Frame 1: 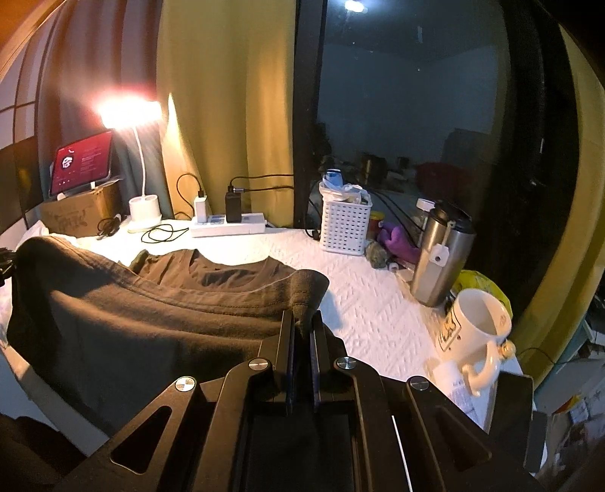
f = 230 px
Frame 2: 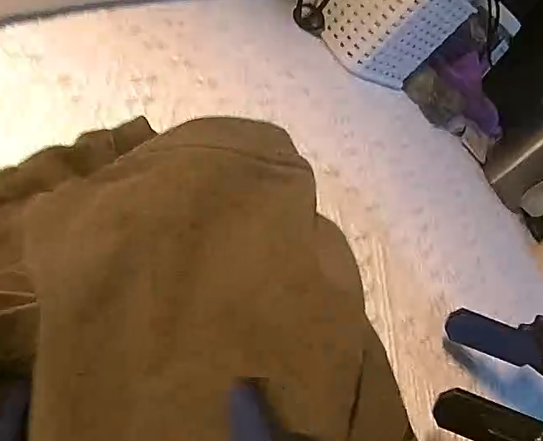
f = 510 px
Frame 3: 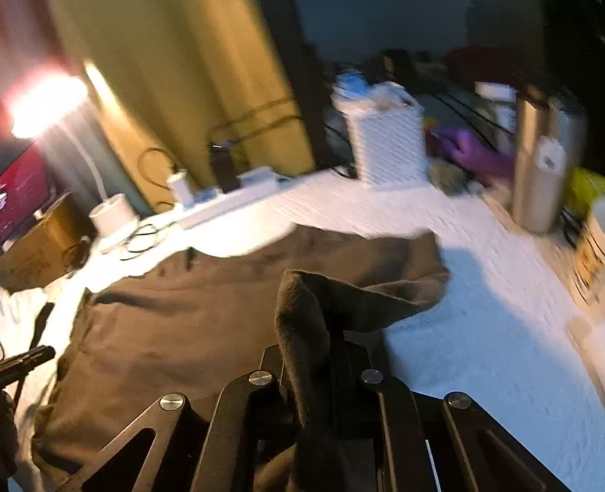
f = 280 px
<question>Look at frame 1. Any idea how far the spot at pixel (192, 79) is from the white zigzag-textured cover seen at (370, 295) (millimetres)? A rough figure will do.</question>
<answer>581 mm</answer>
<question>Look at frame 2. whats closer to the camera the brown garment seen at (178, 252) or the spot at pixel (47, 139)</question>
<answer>the brown garment seen at (178, 252)</answer>
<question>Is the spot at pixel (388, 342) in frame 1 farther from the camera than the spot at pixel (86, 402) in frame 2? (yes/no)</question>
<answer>yes</answer>
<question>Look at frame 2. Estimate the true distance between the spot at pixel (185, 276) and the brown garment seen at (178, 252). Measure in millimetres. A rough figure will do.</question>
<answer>7 mm</answer>
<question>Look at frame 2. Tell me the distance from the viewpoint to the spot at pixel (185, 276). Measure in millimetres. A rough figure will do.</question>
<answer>136 mm</answer>
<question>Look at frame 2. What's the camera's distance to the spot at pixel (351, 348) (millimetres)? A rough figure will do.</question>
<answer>149 mm</answer>
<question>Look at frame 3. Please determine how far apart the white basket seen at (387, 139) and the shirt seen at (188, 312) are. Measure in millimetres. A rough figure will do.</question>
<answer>327 mm</answer>
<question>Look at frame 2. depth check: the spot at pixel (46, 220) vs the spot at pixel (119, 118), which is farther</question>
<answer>the spot at pixel (119, 118)</answer>
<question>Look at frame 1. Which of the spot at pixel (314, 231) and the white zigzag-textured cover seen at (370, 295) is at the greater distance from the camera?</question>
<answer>the spot at pixel (314, 231)</answer>
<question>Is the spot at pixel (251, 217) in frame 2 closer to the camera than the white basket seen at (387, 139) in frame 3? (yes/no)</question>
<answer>yes</answer>
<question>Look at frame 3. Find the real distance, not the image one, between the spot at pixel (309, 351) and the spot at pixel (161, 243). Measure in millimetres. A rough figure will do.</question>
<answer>436 mm</answer>
